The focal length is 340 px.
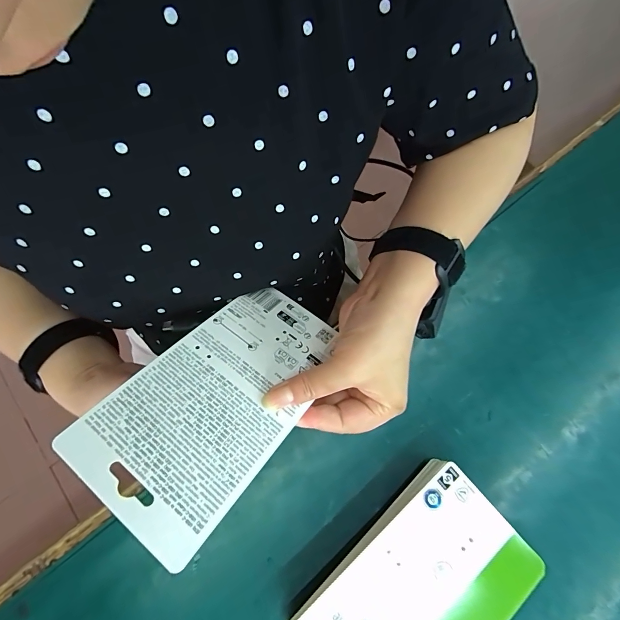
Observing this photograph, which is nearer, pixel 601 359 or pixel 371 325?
pixel 371 325

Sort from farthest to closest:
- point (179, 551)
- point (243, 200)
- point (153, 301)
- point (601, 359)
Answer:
point (601, 359), point (153, 301), point (243, 200), point (179, 551)

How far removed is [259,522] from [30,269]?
0.853 feet

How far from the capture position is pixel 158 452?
0.643 ft

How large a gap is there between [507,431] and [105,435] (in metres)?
0.325

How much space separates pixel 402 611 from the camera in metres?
0.252

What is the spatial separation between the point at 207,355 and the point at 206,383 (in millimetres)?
22

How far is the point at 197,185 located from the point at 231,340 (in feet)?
0.359

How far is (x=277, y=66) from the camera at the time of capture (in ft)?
0.561

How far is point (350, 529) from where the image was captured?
292mm

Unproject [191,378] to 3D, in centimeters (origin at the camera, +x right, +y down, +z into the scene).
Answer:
(-7.9, 4.6, 22.6)

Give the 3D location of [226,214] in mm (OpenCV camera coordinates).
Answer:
(-52, -60, 211)

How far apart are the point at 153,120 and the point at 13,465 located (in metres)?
1.918

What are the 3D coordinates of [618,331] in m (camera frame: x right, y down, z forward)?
(0.316, 0.022, 0.348)

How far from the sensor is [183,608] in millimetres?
274

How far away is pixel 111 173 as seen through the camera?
17.8 centimetres

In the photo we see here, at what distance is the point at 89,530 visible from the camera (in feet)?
0.948

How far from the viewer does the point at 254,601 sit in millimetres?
276

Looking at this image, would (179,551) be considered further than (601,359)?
No

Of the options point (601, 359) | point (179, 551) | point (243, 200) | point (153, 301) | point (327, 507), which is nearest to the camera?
point (179, 551)

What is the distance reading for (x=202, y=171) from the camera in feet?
0.621

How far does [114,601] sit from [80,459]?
0.594ft

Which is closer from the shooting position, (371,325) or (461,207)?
(371,325)
